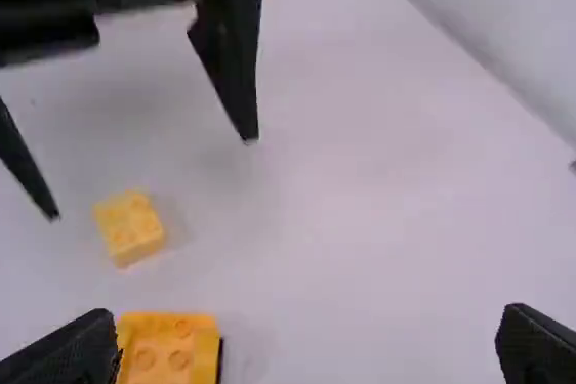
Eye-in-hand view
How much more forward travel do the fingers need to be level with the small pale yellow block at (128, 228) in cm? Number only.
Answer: 13.2
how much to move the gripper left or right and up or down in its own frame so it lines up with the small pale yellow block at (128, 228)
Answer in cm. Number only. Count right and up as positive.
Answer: -10.7, -5.7
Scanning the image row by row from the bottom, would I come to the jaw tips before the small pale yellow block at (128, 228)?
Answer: yes
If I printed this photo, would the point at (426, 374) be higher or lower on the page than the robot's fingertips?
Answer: lower
